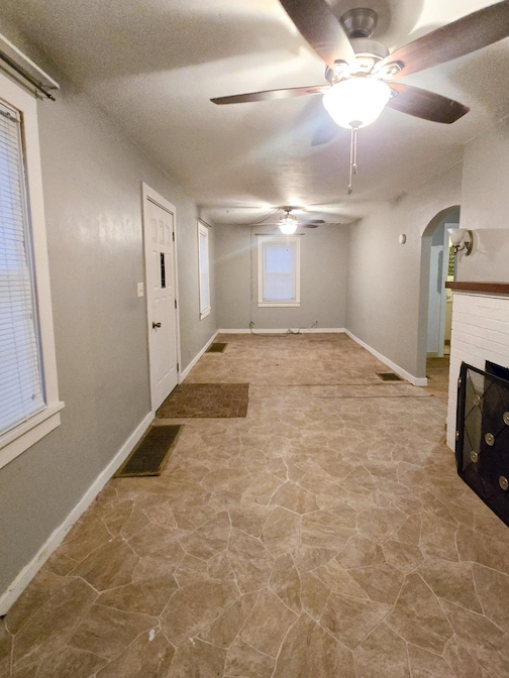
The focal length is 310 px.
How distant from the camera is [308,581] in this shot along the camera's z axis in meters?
1.54

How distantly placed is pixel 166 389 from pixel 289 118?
2924 millimetres

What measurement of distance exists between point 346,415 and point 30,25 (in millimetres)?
3417

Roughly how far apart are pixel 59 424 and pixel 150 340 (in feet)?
4.49

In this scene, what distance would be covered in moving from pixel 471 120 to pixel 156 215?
9.14 feet

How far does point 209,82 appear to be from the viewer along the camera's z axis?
1.71 metres

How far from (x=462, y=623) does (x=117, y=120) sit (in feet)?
11.4

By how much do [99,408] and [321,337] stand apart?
5.10 meters

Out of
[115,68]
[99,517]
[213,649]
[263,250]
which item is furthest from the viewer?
[263,250]

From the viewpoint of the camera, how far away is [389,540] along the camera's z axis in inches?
68.2

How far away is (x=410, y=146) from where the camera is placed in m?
2.45

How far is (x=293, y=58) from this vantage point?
1.47 metres

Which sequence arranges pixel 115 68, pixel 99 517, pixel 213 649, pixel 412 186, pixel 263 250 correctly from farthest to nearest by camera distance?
pixel 263 250
pixel 412 186
pixel 99 517
pixel 115 68
pixel 213 649

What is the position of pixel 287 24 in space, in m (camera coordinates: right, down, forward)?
(0.15, -1.40, 1.25)

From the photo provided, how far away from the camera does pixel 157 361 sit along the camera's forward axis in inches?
129

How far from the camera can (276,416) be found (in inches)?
126

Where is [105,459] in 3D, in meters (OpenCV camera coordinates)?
(-1.01, 0.81, 2.32)

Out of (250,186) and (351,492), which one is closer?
(351,492)

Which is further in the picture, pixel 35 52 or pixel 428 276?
pixel 428 276

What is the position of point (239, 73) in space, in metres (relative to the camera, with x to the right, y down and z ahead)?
(-0.08, -1.49, 1.62)

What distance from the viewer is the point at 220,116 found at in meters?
2.07

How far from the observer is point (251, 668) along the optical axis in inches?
48.9

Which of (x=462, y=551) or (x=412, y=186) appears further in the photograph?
(x=412, y=186)
